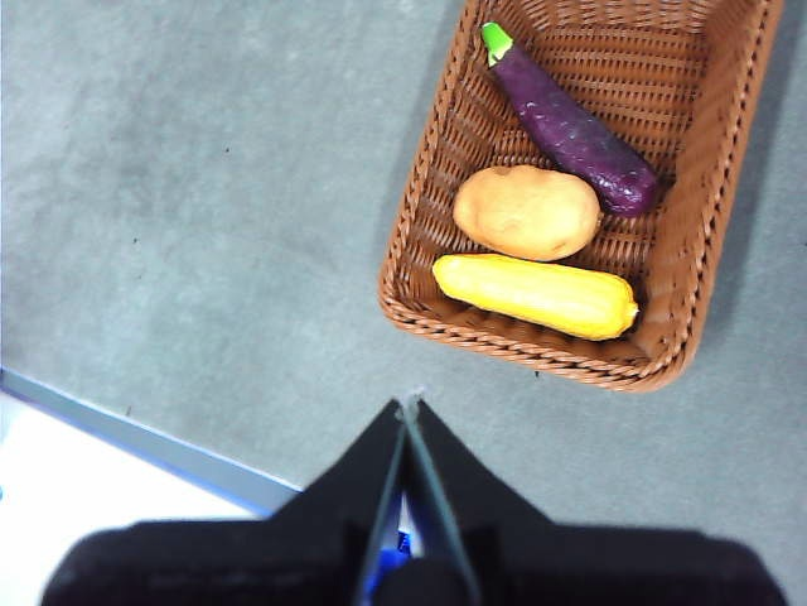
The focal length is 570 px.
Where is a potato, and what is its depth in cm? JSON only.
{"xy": [528, 212], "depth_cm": 34.4}
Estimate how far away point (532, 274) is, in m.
0.355
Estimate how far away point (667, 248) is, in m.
0.350
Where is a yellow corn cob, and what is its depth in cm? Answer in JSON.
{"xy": [536, 293], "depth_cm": 35.2}
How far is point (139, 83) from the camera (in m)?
0.576
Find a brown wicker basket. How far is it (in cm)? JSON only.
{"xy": [721, 164], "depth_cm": 32.3}
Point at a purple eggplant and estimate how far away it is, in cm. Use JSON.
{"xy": [568, 126], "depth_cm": 36.7}
